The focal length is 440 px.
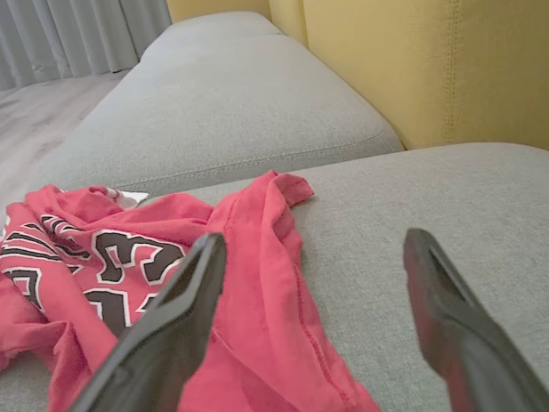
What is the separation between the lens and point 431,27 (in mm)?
541

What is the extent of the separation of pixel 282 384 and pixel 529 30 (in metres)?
0.519

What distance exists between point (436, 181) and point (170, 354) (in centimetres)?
34.1

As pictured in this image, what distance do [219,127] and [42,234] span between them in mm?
366

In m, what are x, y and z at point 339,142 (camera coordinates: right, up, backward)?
(0.091, 0.088, -0.607)

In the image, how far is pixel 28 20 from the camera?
3.305 m

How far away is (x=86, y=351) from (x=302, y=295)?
110 millimetres

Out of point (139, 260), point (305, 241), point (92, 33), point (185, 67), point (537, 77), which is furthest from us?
point (92, 33)

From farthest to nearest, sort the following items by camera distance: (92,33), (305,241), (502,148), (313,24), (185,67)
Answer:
(92,33)
(313,24)
(185,67)
(502,148)
(305,241)

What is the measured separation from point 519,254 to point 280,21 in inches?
77.76

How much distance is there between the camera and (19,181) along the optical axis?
5.428 ft

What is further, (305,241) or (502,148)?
(502,148)

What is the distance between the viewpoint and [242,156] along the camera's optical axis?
0.599 metres

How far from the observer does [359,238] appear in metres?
0.306

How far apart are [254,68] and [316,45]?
486mm

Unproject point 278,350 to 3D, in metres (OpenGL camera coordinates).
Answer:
(0.002, -0.068, -0.205)

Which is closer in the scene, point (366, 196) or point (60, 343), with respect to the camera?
point (60, 343)

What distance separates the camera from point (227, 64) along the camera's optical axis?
1.015m

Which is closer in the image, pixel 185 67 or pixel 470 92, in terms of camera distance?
pixel 470 92

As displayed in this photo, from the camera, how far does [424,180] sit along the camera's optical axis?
38.3cm

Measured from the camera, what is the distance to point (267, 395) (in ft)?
0.602

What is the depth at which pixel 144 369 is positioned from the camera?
0.074 m

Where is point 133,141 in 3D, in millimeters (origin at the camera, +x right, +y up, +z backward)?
(-206, 95, -660)
